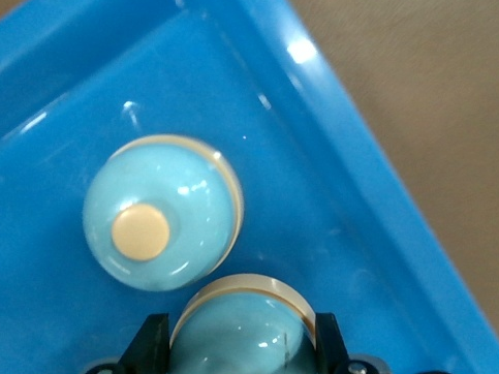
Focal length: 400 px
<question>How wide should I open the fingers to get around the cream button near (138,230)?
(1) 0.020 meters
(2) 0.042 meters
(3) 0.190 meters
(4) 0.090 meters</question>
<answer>(1)</answer>
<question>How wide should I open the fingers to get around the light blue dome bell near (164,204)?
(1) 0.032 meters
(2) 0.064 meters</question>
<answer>(2)</answer>
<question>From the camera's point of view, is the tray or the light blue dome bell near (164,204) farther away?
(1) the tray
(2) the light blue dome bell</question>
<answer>(1)</answer>
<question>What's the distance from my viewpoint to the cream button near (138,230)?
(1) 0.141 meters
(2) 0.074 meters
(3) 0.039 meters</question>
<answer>(1)</answer>
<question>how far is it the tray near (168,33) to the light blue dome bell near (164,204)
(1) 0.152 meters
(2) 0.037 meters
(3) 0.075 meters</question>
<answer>(3)</answer>
